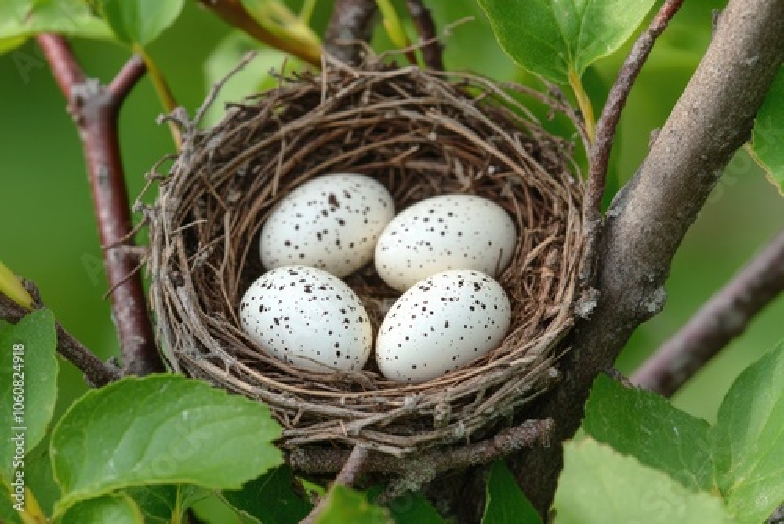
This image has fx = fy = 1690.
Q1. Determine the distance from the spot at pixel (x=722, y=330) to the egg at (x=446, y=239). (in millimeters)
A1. 47 millimeters

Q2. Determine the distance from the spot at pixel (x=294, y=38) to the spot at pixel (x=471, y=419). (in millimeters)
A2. 75 millimeters

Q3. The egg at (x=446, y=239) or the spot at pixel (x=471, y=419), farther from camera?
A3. the egg at (x=446, y=239)

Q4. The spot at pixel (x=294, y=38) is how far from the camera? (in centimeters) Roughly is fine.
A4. 26 centimeters

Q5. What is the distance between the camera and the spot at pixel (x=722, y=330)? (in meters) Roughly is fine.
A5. 0.26 meters

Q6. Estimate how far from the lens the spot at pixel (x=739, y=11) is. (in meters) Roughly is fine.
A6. 0.19 meters

